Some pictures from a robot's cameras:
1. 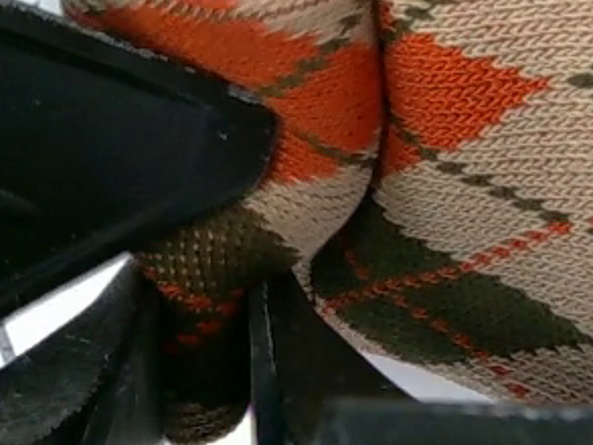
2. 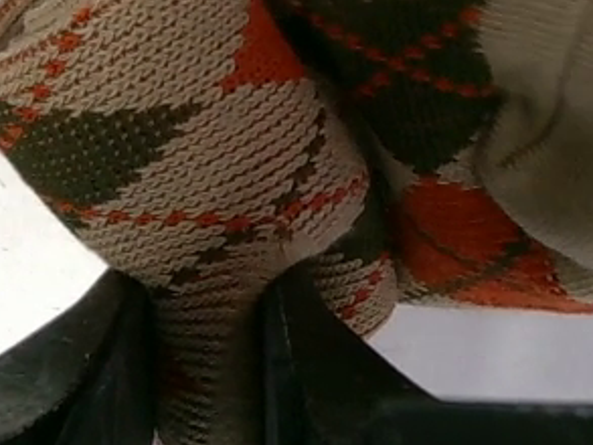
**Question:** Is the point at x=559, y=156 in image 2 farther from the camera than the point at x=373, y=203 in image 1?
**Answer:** no

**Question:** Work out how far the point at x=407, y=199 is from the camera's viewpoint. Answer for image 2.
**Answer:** 11.5 cm

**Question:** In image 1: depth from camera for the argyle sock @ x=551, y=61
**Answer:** 9.4 cm

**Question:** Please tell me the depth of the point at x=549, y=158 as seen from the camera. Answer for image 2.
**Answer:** 9.9 cm

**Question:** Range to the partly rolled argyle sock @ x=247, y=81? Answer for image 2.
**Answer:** 10.1 cm

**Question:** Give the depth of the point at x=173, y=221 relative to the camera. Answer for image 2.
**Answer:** 10.5 cm

